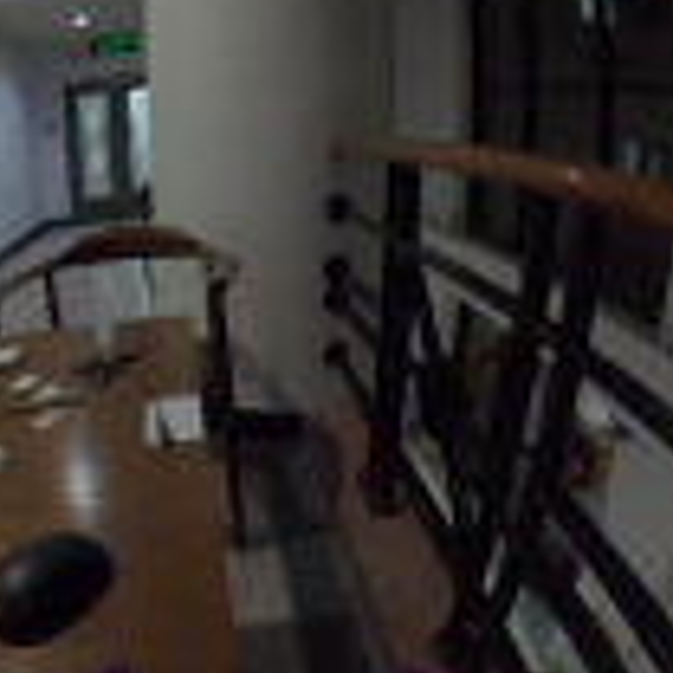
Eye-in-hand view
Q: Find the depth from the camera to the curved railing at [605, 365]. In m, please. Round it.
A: 0.6m
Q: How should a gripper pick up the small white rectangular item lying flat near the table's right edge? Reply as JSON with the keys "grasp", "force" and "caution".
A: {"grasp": "pinch it by an edge", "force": "light", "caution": "avoid pushing it off the side of the table"}
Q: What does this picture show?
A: A dim, blurry indoor scene with a brown table scattered with small items, a chair, and a dark-barred railing with a brown handrail on the right.
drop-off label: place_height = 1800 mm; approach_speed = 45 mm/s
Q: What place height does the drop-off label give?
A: The label gives a place height of 1800 mm.
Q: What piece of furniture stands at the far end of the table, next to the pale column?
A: A wooden chair
